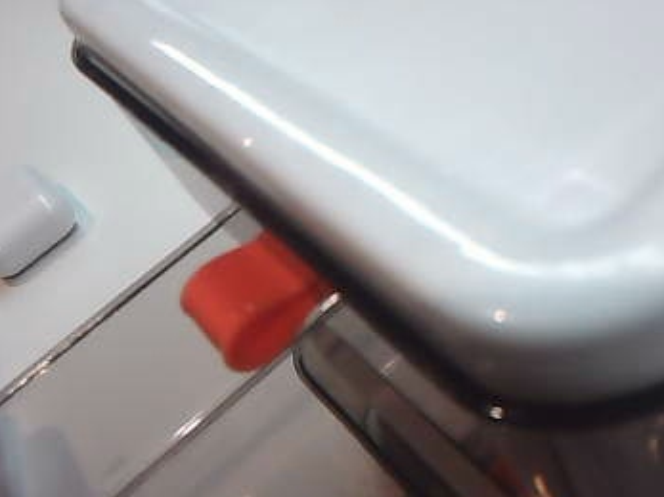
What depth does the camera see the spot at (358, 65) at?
0.106 meters
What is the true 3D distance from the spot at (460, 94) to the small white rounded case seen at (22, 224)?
0.321 meters
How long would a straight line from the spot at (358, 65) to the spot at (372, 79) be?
0.004 meters
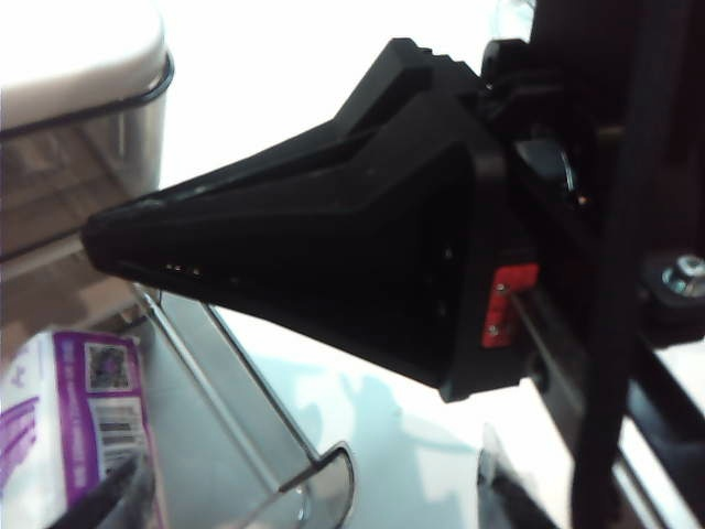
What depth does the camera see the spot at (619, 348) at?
0.077 meters
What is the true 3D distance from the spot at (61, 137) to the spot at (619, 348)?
0.115 meters
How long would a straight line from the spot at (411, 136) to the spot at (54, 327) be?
0.134 meters
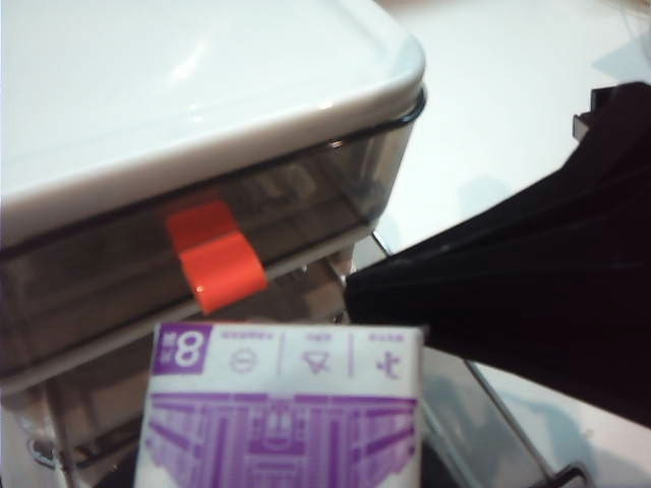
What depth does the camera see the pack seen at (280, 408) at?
0.075 meters
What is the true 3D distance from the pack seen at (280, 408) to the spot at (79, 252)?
0.055 meters
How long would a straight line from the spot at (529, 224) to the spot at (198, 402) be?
0.074 meters
